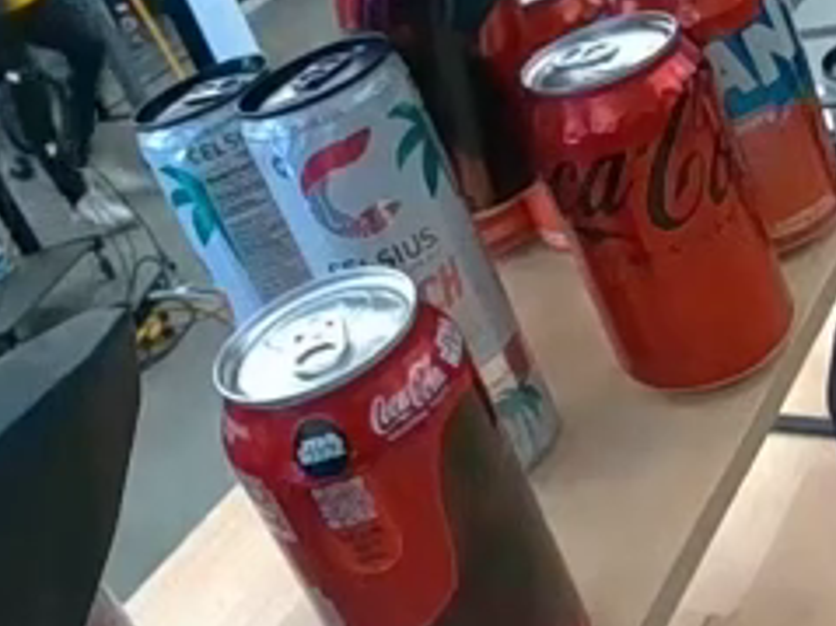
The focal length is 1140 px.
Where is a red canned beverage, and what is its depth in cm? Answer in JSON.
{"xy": [386, 484], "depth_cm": 25.7}
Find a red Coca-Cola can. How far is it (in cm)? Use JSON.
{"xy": [634, 141], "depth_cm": 35.2}
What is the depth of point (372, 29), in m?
0.388
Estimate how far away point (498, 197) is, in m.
0.421
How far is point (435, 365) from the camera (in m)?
0.266
